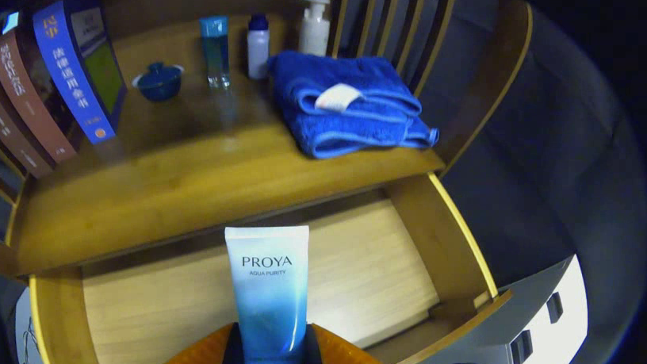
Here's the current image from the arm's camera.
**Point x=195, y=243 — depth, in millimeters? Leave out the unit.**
289

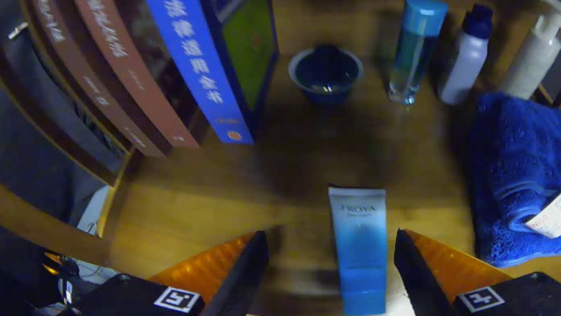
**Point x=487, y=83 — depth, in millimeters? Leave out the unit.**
275

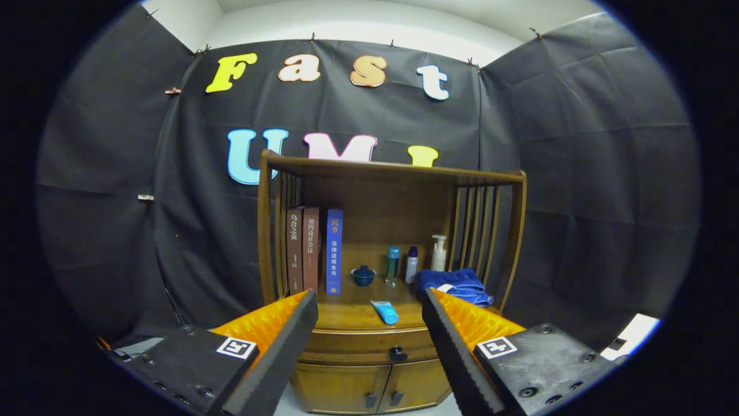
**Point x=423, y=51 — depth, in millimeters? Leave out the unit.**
1121

